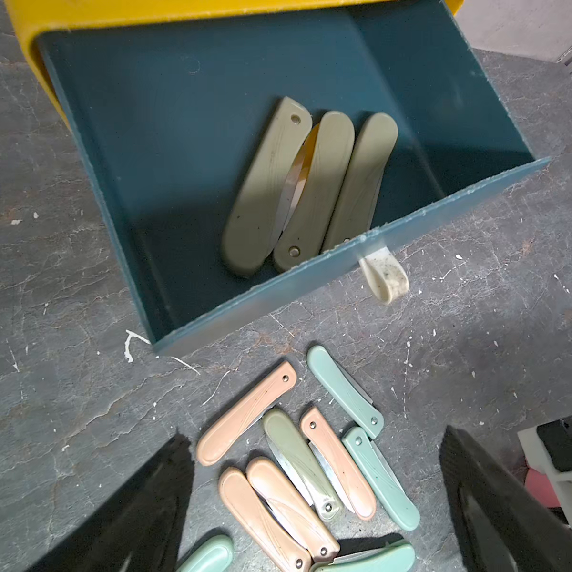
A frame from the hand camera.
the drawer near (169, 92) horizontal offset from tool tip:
8 centimeters left
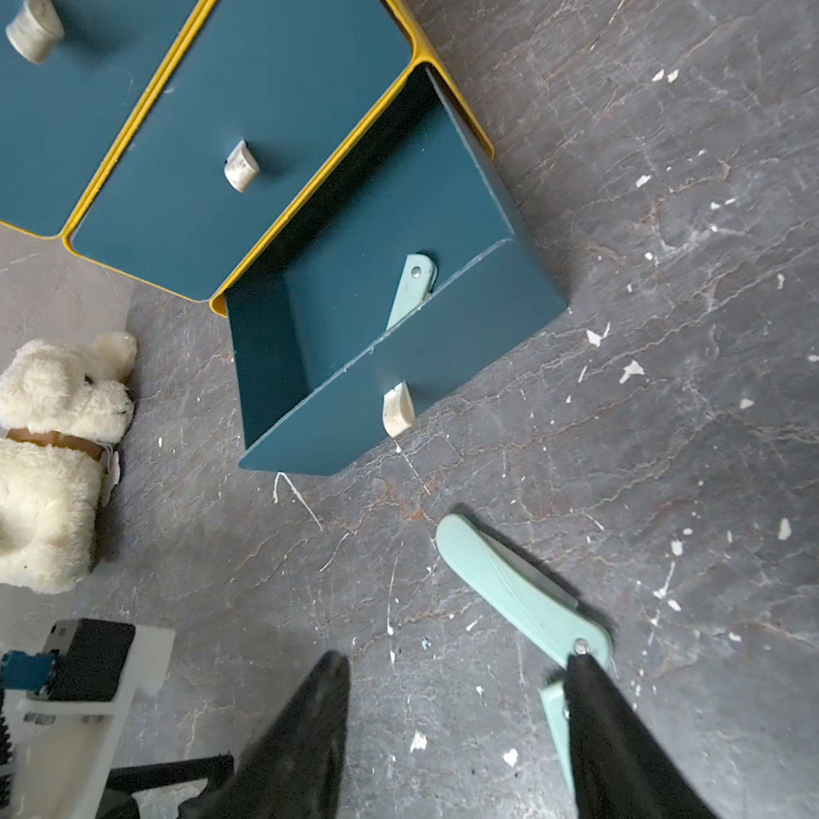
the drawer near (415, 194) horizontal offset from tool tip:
3 centimeters left
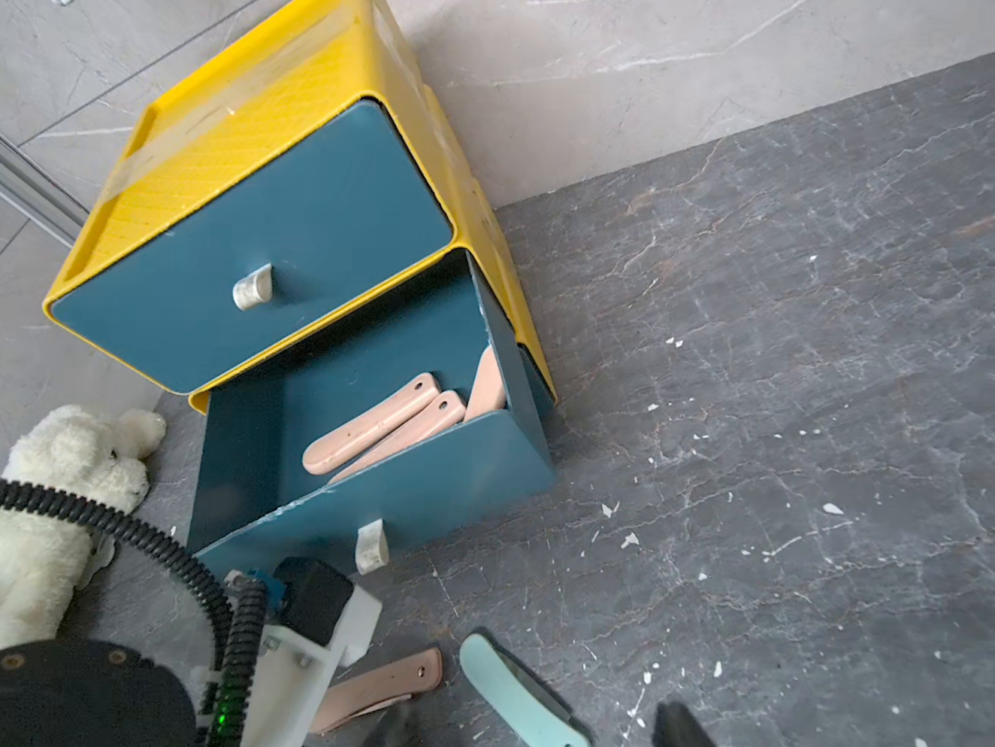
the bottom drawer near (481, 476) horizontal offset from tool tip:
3 centimeters left
